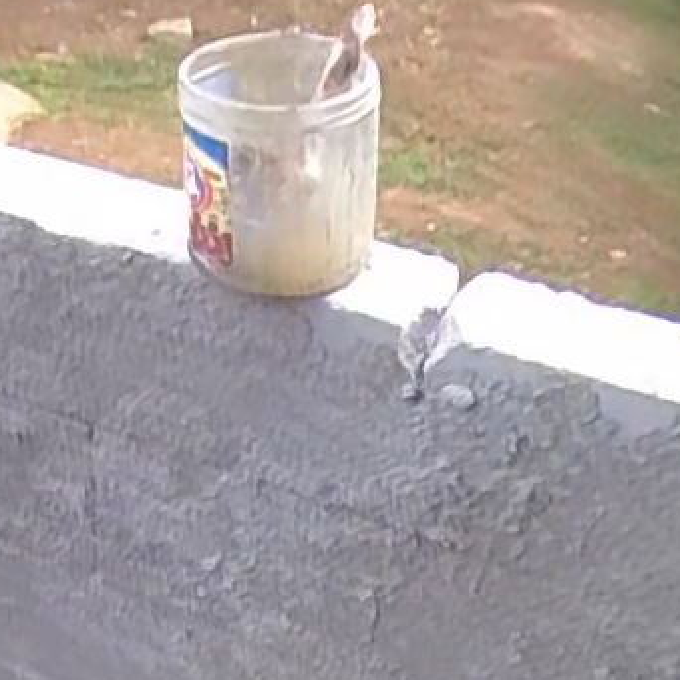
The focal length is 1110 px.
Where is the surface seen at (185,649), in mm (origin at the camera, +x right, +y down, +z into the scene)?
(-153, 307, 1111)

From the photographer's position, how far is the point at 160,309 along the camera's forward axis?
0.89 metres

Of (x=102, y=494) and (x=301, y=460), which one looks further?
(x=102, y=494)

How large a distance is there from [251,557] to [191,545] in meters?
0.06

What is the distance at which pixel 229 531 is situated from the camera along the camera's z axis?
0.99 meters

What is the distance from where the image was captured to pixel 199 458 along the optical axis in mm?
956

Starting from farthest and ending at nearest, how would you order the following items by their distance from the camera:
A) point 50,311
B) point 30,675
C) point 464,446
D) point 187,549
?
point 30,675
point 187,549
point 50,311
point 464,446

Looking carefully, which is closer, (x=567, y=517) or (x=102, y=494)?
(x=567, y=517)

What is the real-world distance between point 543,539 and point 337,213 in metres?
0.29

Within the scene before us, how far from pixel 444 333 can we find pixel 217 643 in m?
0.44

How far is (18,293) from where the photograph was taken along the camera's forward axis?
93.6 centimetres

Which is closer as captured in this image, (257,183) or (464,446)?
(257,183)

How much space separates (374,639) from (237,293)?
34.8cm

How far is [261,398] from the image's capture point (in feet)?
2.92

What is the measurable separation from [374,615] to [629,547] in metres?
0.24

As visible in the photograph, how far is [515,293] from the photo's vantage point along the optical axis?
2.798 feet

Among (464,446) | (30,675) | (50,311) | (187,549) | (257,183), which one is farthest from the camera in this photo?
(30,675)

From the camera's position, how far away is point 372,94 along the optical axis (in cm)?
75.6

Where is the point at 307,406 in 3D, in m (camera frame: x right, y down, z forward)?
(-0.026, 0.052, 0.876)

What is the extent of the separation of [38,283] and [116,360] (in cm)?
9.1

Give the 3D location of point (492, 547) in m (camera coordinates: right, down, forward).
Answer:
(0.118, 0.162, 0.876)

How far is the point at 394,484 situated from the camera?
87.8cm

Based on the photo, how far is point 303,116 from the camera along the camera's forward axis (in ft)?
2.41
